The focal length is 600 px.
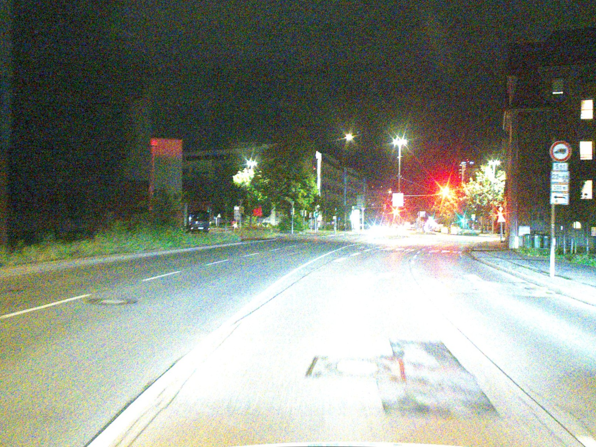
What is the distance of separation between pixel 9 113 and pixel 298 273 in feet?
50.5

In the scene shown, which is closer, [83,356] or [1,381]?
[1,381]

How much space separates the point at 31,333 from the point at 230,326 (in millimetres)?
2691

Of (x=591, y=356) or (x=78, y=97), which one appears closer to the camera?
(x=591, y=356)

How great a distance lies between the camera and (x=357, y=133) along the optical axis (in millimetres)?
31530

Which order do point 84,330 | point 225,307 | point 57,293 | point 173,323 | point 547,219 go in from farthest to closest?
1. point 547,219
2. point 57,293
3. point 225,307
4. point 173,323
5. point 84,330

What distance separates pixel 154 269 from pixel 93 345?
39.2 ft

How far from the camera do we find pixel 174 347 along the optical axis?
24.7 feet

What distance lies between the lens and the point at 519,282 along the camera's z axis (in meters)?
17.3

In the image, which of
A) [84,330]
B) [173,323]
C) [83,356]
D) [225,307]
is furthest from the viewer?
[225,307]

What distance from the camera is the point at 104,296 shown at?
40.3ft

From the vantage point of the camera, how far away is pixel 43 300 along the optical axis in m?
11.6

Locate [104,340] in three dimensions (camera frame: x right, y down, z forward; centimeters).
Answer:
(-249, 143, 785)

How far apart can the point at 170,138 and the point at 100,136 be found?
45682 millimetres

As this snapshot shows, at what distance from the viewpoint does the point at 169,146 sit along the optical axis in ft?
261

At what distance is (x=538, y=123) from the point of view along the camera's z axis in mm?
43910

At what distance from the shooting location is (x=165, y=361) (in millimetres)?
6751

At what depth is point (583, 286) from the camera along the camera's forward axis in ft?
47.6

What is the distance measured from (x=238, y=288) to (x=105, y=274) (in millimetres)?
4571

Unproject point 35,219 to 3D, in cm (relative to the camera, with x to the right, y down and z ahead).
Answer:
(-1793, -23, 4191)

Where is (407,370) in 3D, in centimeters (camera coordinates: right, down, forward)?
(119, 152, 651)

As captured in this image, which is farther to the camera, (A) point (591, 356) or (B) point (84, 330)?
(B) point (84, 330)

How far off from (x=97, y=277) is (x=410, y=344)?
10.6 m
